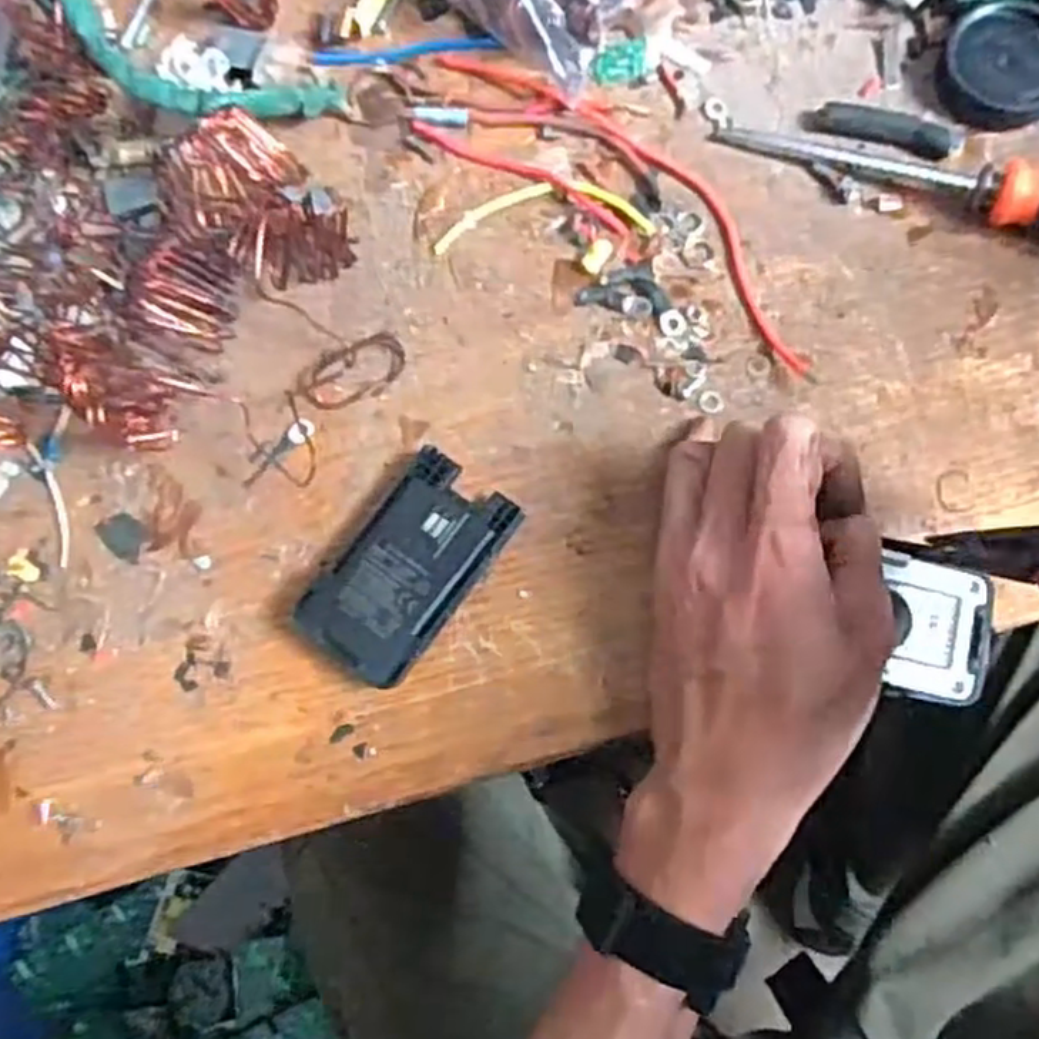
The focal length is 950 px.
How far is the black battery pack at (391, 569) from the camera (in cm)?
38.2
